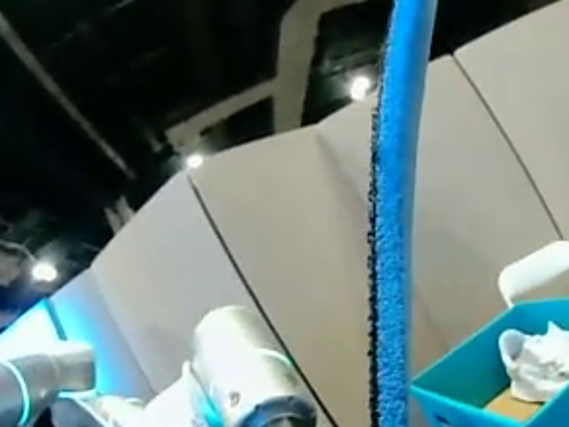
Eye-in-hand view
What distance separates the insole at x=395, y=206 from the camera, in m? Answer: 0.076 meters
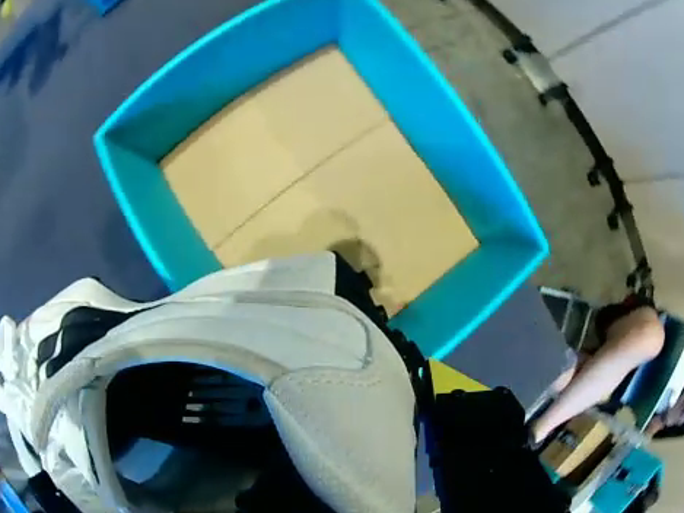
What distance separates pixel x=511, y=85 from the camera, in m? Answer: 1.169 meters
